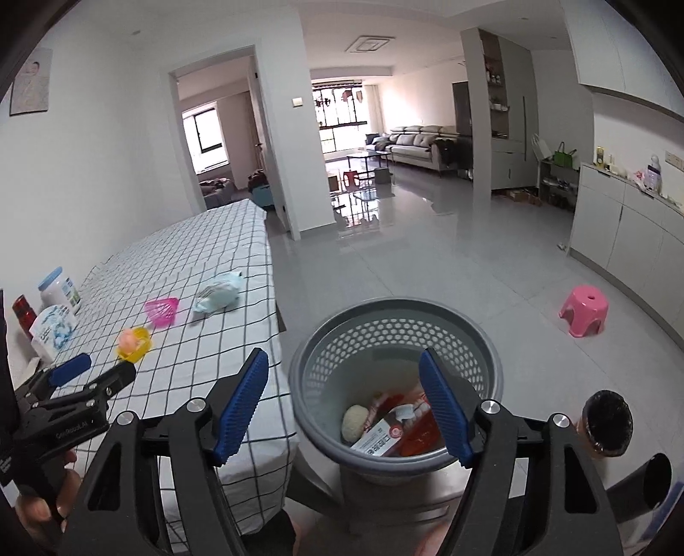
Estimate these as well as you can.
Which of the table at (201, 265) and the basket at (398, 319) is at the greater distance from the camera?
The table.
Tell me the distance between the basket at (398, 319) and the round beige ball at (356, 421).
About 20.6 cm.
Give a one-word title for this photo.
Home
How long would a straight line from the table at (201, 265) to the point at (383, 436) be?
About 54.0 cm.
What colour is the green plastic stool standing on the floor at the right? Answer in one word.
Pink
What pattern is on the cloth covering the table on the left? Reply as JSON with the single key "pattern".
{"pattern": "checkered"}
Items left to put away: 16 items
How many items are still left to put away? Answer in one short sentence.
There are 16 items left to put away.
